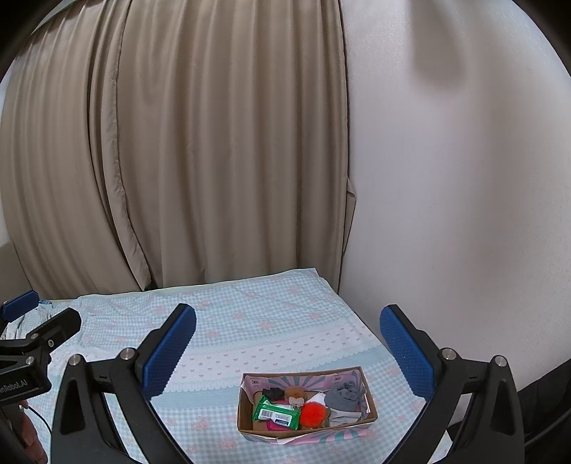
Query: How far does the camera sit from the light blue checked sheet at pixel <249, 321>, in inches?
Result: Close to 30.2 in.
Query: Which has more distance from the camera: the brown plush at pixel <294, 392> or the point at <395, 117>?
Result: It's the point at <395, 117>.
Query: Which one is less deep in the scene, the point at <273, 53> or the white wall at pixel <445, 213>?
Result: The white wall at pixel <445, 213> is nearer the lens.
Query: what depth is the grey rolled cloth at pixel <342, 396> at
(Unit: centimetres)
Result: Close to 41.8 cm.
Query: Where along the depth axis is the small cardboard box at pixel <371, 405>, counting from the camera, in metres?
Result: The camera is 0.364 m from the small cardboard box at pixel <371, 405>.
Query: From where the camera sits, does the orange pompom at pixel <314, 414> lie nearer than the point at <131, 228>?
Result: Yes.
